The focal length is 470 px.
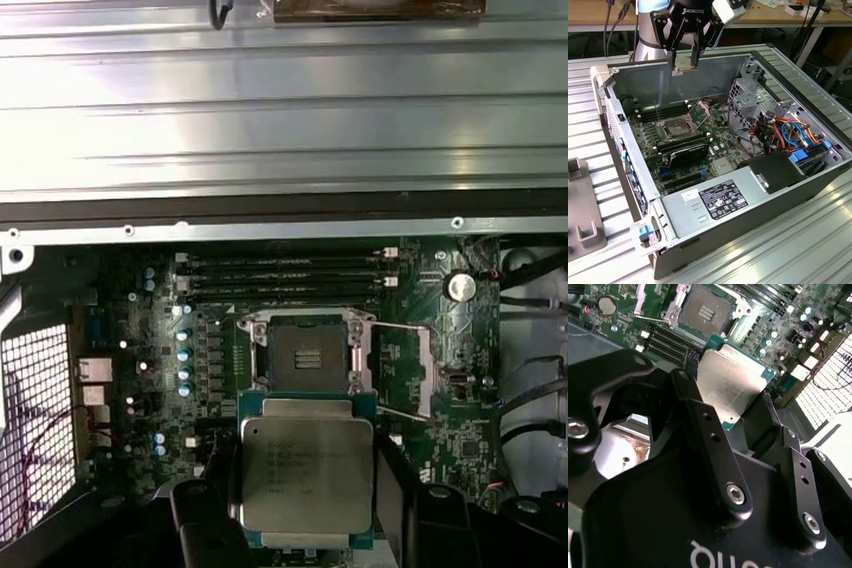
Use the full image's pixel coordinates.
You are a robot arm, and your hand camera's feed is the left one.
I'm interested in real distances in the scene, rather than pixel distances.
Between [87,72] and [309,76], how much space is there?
0.172 meters

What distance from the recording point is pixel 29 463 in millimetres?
251

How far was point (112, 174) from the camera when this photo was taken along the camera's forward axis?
364mm

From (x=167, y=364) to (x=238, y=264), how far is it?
0.302 ft

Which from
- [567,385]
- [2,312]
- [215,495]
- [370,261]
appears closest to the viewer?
[215,495]

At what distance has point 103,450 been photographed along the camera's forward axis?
34.2cm

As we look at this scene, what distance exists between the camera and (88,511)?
0.098 metres

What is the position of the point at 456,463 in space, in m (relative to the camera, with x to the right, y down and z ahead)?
(0.130, 0.136, 0.352)

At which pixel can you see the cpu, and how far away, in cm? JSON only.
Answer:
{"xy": [303, 473], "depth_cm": 15.0}

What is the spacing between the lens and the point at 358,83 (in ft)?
1.176

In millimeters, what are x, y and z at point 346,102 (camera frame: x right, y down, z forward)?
(47, -138, 359)

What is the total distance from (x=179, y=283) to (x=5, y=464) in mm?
152

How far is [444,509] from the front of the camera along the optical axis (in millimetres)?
105

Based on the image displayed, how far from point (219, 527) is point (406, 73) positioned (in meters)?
0.354

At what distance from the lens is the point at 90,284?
318mm

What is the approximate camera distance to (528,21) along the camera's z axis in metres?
0.357

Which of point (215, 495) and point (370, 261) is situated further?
point (370, 261)

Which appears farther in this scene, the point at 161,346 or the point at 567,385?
the point at 161,346
